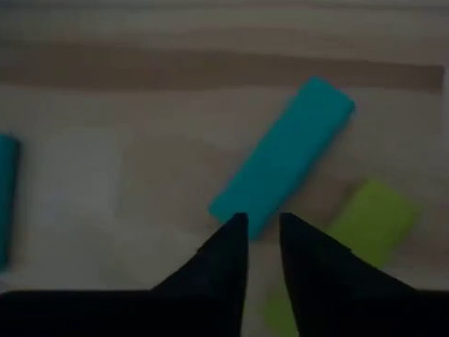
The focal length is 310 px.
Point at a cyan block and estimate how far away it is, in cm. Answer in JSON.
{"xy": [281, 160], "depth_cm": 13.3}
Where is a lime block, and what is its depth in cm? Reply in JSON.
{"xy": [369, 220], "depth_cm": 12.7}
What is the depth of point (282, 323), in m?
0.14
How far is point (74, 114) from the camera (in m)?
0.17
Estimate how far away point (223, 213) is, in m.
0.14
